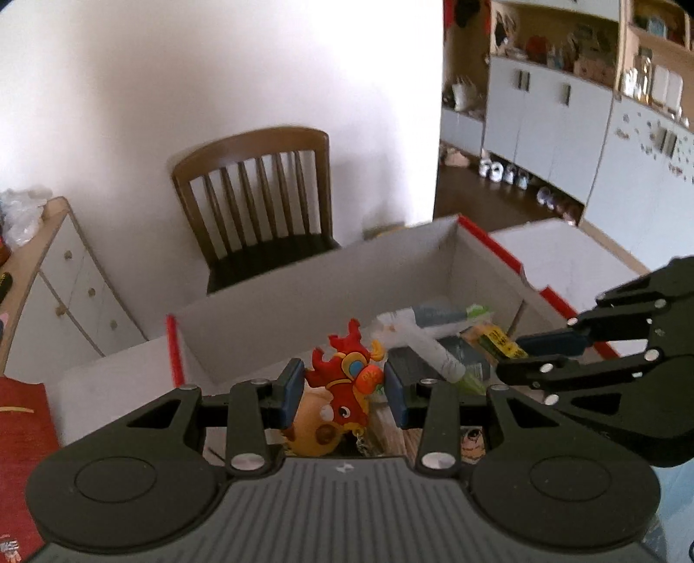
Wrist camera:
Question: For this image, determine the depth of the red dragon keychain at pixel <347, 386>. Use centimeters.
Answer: The camera is 14.6 cm from the red dragon keychain at pixel <347, 386>.

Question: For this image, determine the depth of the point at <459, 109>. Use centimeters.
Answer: The camera is 232.3 cm from the point at <459, 109>.

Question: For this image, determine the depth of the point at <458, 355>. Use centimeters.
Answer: The camera is 25.8 cm from the point at <458, 355>.

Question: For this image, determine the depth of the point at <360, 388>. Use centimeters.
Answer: The camera is 14.3 cm from the point at <360, 388>.

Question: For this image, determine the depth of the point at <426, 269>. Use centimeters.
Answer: The camera is 31.7 cm from the point at <426, 269>.

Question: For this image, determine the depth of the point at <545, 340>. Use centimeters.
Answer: The camera is 17.0 cm from the point at <545, 340>.

